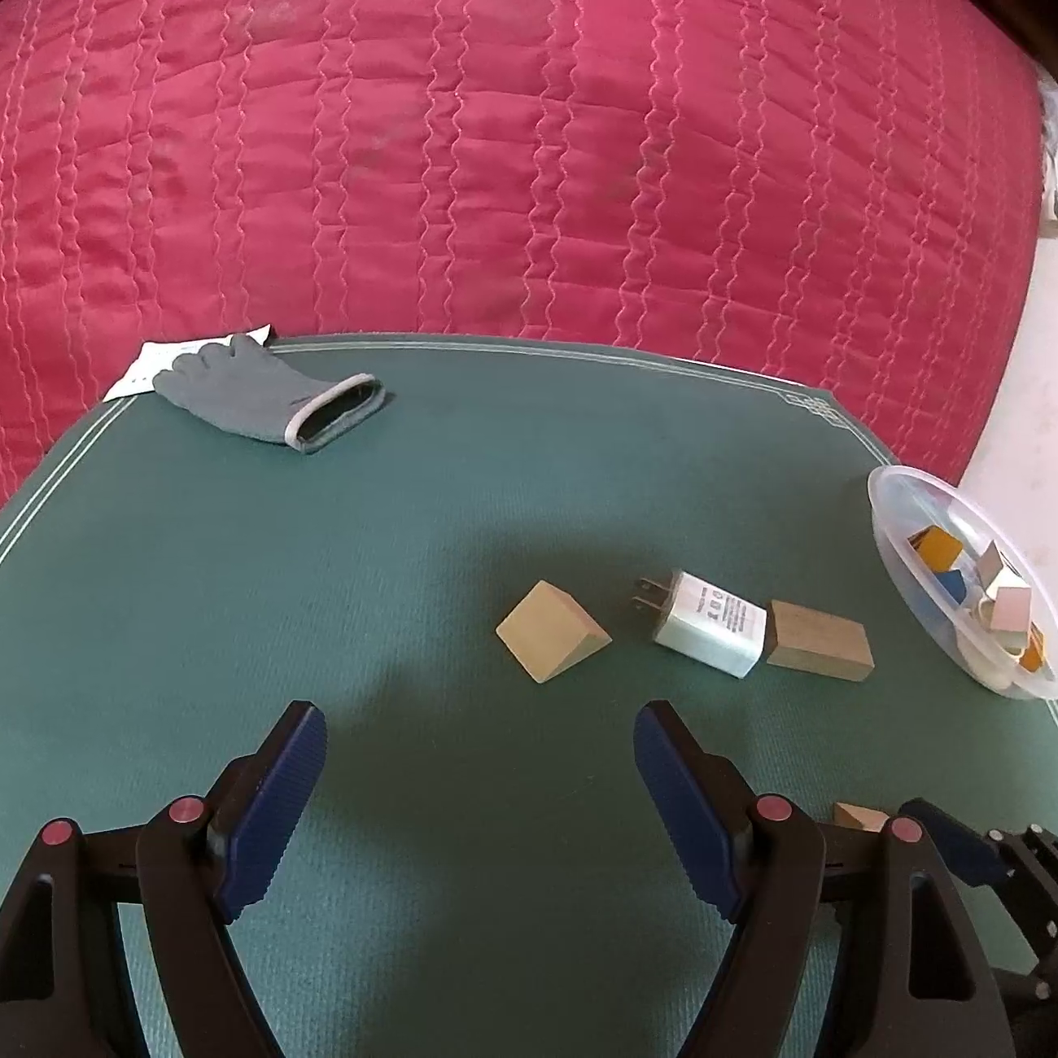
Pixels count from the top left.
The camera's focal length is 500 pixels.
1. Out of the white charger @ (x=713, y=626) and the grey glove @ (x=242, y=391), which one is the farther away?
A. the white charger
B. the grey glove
B
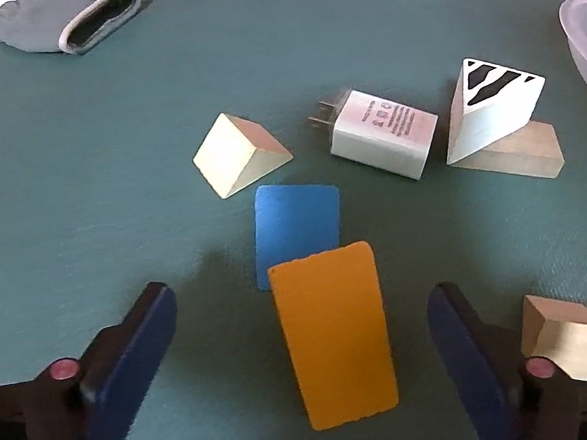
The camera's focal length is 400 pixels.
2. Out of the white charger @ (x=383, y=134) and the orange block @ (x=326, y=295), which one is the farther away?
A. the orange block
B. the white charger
B
